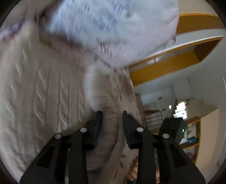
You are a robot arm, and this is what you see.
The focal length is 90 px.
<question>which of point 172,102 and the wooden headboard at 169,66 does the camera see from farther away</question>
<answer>Point 172,102 is the farther one.</answer>
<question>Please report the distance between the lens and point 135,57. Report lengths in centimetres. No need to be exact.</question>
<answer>31cm.</answer>
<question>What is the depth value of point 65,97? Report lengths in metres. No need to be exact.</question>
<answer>The camera is 0.11m from point 65,97.</answer>
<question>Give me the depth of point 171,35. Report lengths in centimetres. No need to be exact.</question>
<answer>Somewhere near 25cm.</answer>
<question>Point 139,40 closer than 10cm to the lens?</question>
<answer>No</answer>
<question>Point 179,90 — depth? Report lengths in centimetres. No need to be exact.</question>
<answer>Maybe 353cm.</answer>
